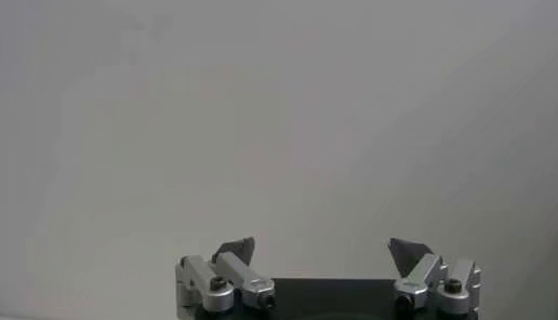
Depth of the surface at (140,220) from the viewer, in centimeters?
54.4 cm.
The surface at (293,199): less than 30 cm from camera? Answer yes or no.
No.
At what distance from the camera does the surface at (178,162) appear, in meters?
0.538 m.
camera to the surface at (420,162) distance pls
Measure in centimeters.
48.2 cm.
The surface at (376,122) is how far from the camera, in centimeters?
48.8 cm.
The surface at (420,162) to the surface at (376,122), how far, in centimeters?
8.1 cm.
